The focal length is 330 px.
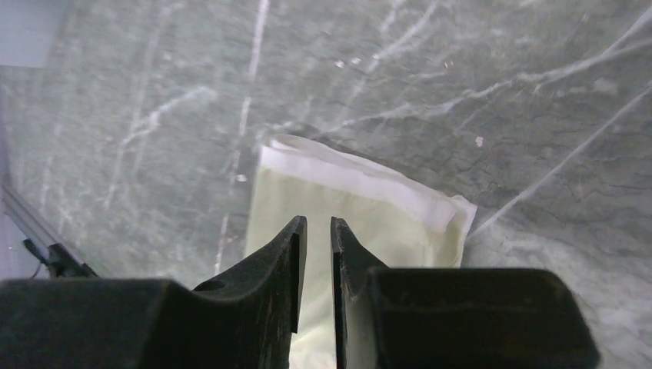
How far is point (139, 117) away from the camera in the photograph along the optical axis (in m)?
0.33

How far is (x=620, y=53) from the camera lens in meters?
0.14

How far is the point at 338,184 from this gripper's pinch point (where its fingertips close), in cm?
6.6

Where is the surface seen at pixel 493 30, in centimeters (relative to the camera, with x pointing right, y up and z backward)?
(7.8, 7.3, -15.9)

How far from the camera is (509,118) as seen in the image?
16.2cm

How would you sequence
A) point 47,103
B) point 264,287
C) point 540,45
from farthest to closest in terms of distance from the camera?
point 47,103
point 540,45
point 264,287

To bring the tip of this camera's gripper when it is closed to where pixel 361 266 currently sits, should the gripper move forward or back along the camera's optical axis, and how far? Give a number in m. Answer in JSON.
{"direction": "back", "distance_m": 0.059}

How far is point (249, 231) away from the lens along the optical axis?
27.5 centimetres

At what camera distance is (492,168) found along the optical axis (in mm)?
171

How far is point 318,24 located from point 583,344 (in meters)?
0.21

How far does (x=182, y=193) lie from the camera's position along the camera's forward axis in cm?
31.5

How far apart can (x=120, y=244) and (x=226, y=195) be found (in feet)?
0.71

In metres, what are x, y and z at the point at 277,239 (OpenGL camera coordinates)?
(-0.019, -0.020, -0.116)

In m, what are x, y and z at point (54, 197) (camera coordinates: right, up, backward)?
(-0.408, -0.022, -0.485)

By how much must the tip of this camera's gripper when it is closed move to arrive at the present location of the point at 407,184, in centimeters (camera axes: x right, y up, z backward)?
(4.9, 1.8, -4.4)

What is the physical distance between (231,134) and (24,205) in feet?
1.75

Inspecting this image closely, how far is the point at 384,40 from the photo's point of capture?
187 mm

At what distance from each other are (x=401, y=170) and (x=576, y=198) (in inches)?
3.37

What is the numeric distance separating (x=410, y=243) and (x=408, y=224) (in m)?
0.01

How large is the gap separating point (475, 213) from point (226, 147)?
19.3 centimetres

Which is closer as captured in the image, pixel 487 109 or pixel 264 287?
pixel 264 287

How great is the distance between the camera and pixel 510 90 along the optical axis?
160 millimetres

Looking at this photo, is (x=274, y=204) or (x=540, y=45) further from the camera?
(x=274, y=204)

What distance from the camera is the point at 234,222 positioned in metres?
0.28

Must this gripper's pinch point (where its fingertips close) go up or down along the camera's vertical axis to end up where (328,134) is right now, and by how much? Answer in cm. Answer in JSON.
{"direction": "up", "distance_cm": 5.0}

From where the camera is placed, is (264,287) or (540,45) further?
(540,45)

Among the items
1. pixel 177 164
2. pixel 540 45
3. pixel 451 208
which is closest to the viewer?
pixel 540 45
